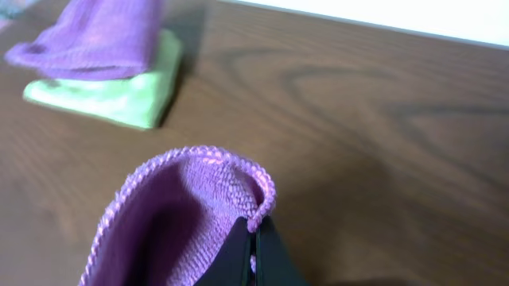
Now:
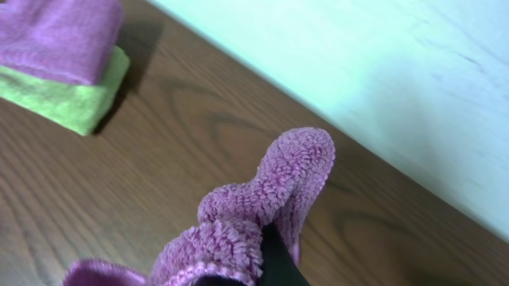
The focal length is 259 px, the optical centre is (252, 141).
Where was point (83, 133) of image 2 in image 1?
[147, 125]
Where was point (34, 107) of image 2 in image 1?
[95, 110]
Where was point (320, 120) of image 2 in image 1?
[437, 36]
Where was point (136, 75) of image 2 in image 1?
[190, 58]
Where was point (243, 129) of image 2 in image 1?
[330, 76]
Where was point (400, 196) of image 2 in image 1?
out of view
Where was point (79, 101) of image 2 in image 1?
[137, 91]
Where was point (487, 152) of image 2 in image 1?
out of view
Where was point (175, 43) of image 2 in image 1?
[223, 16]
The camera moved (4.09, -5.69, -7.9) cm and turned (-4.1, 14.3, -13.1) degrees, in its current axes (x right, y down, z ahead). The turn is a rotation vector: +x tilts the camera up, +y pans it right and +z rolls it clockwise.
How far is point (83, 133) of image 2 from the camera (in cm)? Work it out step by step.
Same point in image 1: (147, 125)
Lens distortion: small
Corrected for the turn = (147, 125) rotated by (4.1, -14.3, 13.1) degrees = (70, 67)
Disparity in y = 67 - 133 = -66 px
Pixels from centre = 67 - 141 = -74 px
Depth = (focal length * move down - pixels from centre * move ahead) / disparity = (259 * (-5.69) - (-74) * (-7.9)) / (-66) = (-1473.71 - 584.6) / (-66) = -2058.31 / (-66) = 31.2 cm
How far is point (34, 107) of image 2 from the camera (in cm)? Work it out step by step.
Same point in image 1: (95, 110)
Lens distortion: small
Corrected for the turn = (95, 110) rotated by (4.1, -14.3, 13.1) degrees = (2, 30)
Disparity in y = 30 - 107 = -77 px
Pixels from centre = 30 - 141 = -111 px
Depth = (focal length * move down - pixels from centre * move ahead) / disparity = (259 * (-5.69) - (-111) * (-7.9)) / (-77) = (-1473.71 - 876.9) / (-77) = -2350.61 / (-77) = 30.5 cm
